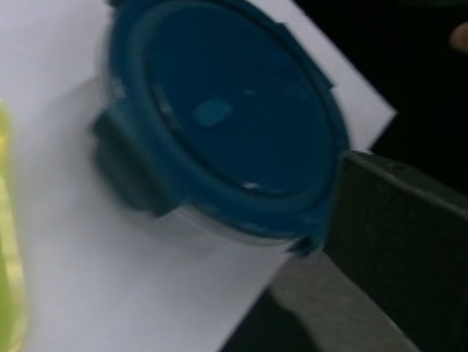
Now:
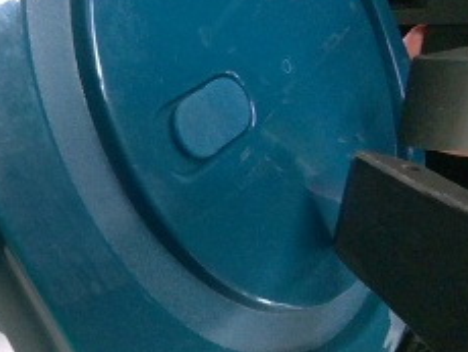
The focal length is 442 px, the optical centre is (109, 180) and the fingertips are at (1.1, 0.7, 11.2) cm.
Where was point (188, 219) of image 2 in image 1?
[205, 149]
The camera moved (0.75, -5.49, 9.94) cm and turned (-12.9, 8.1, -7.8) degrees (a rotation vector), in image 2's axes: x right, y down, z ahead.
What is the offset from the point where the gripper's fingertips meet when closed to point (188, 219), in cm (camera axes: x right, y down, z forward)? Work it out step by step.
Match in image 1: (205, 149)
Lens distortion: small
With the camera's turn undone = (205, 149) rotated by (12.9, -8.1, 7.8) degrees = (154, 57)
Disparity in y = 57 - 219 = -162 px
Pixels from centre = 57 - 180 = -123 px
Depth = (focal length × move down - pixels from centre × move ahead) / disparity = (442 × (-5.49) - (-123) × 9.94) / (-162) = (-2426.58 - (-1222.62)) / (-162) = -1203.96 / (-162) = 7.4 cm
Right of the camera = (x - centre x) × depth / focal length = (188 - 109) × 7.4 / 442 = 1.3 cm
Down from the camera = (y - centre y) × depth / focal length = (219 - 180) × 7.4 / 442 = 0.7 cm
From the fingertips = (right, down, depth) - fingertips = (1.3, 0.7, 7.4) - (1.1, 0.7, 11.2) = (0.2, 0.0, -3.8) cm
Between the fingers? maybe
